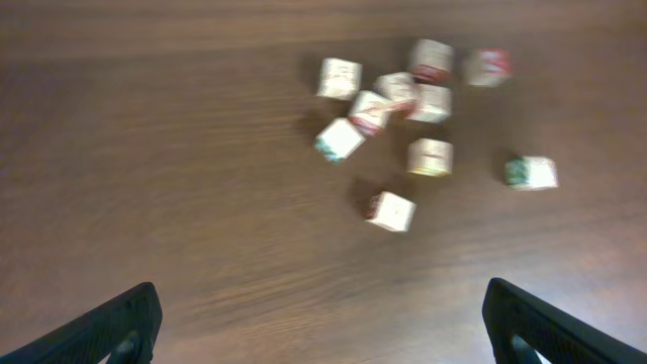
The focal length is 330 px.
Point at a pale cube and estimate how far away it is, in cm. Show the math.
Position in the image: (340, 71)
Edge pixels: (337, 98), (343, 60)
Size in pixels = √((343 − 337)² + (98 − 60)²) = 38 px
True size ≈ 3.8 cm
Distance = focal length × true size / size in pixels = 330 × 3.8 / 38 = 33.0 cm
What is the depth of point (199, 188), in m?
0.316
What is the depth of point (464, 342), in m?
0.339
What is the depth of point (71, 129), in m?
0.303
